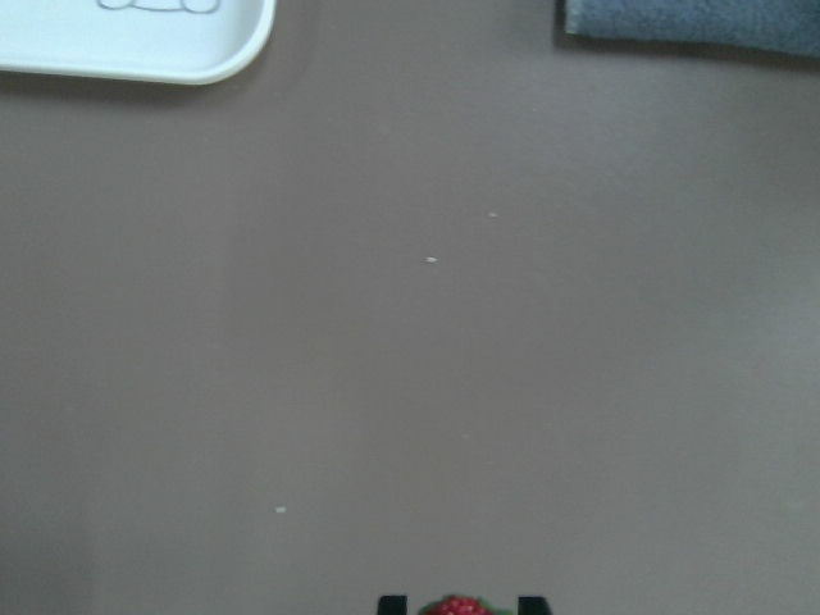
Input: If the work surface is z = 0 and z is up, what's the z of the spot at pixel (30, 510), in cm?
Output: Its height is 0.0 cm.
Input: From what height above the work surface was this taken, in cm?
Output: It's 24.2 cm up.
